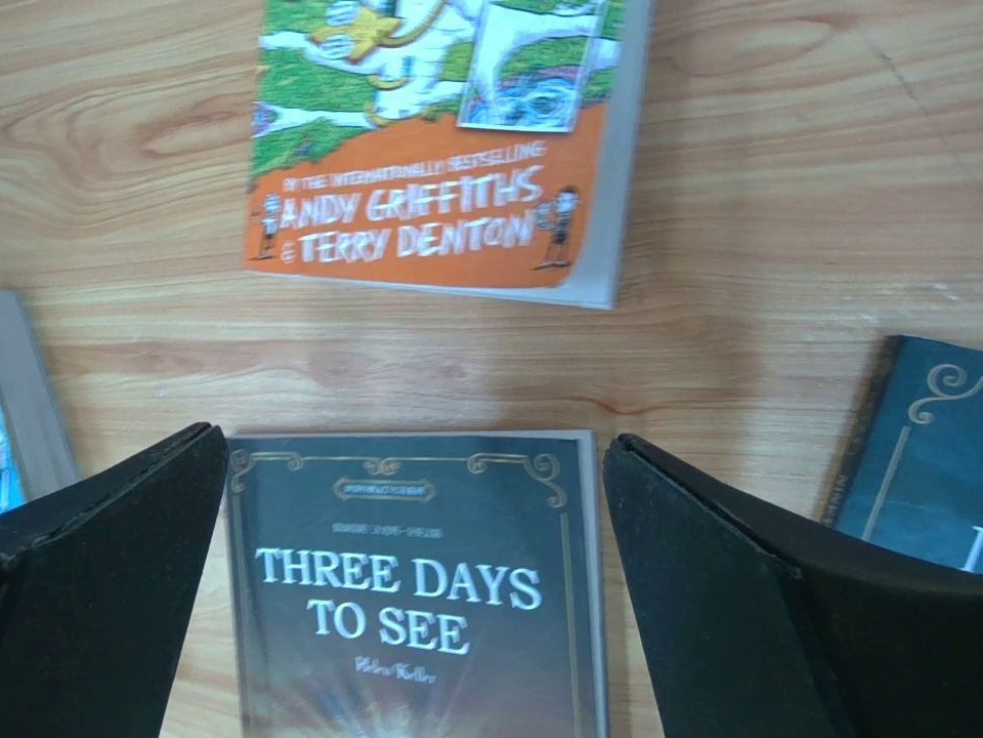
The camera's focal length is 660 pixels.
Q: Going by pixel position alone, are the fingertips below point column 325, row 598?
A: no
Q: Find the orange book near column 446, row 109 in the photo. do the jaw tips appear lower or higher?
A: lower
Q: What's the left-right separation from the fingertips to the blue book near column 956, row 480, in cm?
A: right 14.6 centimetres
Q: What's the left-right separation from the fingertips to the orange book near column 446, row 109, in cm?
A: right 1.1 centimetres
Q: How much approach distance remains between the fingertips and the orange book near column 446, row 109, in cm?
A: 10.4 centimetres
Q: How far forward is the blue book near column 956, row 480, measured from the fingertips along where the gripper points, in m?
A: 0.006 metres
